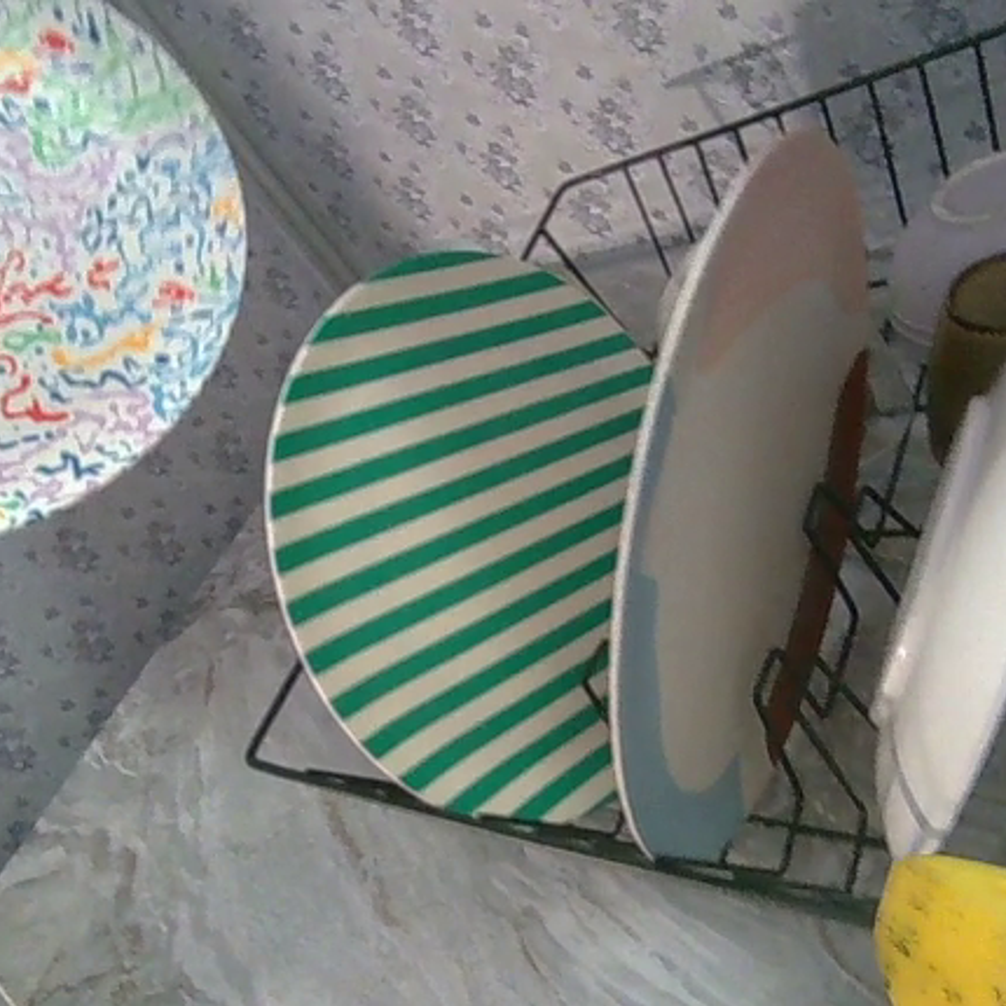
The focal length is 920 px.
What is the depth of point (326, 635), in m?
0.340
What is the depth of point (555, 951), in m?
0.413
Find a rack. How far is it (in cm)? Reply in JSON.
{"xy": [553, 834], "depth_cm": 32.2}
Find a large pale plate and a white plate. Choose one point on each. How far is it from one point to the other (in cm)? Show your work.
Large pale plate: at (733, 515), depth ≈ 29.2 cm
White plate: at (990, 586), depth ≈ 21.8 cm
Difference in the image plane ≈ 4.3 cm
Depth difference = 29.2 - 21.8 = 7.4 cm
Total distance = sqrt(difference in the image plane^2 + depth difference^2) = sqrt(4.3^2 + 7.4^2) = 8.6 cm
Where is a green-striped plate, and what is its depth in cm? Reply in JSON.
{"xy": [452, 539], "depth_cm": 38.0}
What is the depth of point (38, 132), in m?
0.363
